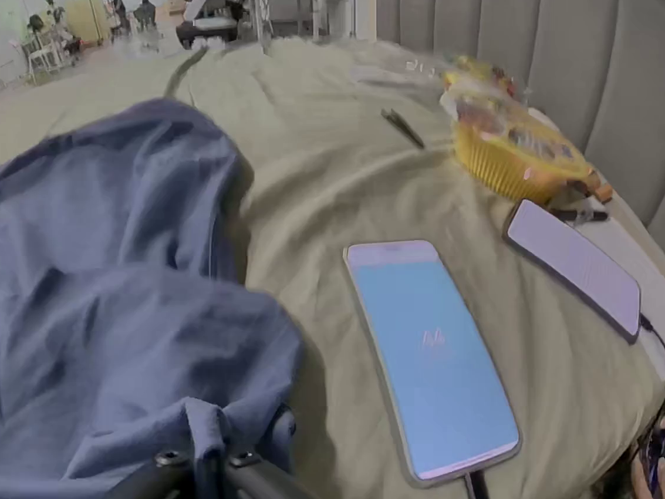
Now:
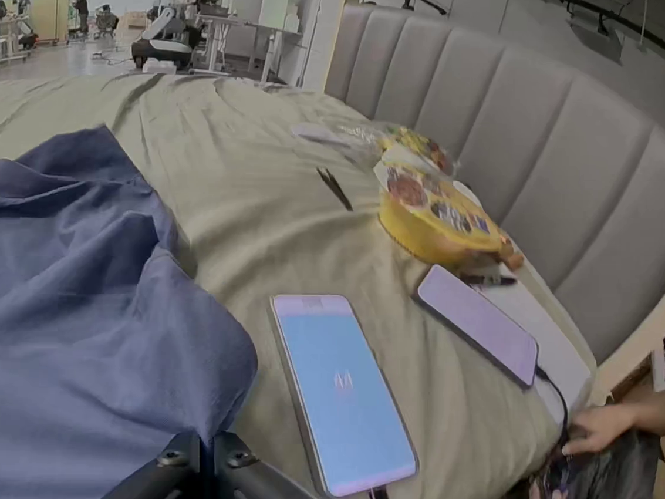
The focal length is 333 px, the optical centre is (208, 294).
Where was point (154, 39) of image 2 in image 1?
[196, 19]
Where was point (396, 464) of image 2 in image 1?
[496, 438]
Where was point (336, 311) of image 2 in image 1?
[420, 258]
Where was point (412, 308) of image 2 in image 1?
[504, 251]
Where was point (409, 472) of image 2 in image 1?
[511, 446]
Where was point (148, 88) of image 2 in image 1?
[194, 62]
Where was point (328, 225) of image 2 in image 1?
[401, 166]
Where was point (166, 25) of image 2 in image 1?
[205, 3]
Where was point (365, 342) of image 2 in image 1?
[455, 292]
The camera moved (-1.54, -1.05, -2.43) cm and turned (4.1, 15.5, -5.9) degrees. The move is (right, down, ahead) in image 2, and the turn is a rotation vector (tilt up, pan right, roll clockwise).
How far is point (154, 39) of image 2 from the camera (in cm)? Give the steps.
In image 1: (196, 19)
Lens distortion: too large to triangulate
Depth: about 317.6 cm
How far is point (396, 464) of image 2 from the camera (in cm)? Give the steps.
In image 1: (496, 438)
Lens distortion: too large to triangulate
Depth: about 16.7 cm
